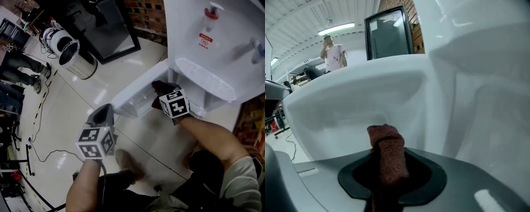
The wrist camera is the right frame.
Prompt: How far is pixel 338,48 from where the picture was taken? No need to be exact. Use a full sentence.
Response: Pixel 338,48 appears at a camera distance of 1063 millimetres.

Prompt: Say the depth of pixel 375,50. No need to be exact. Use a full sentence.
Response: From where the picture was taken, pixel 375,50 is about 549 millimetres away.

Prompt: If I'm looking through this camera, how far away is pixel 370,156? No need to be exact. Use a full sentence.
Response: Pixel 370,156 lies at roughly 69 millimetres from the camera.

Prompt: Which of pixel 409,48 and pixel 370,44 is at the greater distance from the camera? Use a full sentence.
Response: As for pixel 409,48 and pixel 370,44, the farther away is pixel 370,44.

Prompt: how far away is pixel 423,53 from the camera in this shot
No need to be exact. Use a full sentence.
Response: In this image, the depth of pixel 423,53 is roughly 565 millimetres.

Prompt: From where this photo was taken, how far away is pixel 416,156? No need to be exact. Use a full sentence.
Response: The camera sees pixel 416,156 at a depth of 71 millimetres.

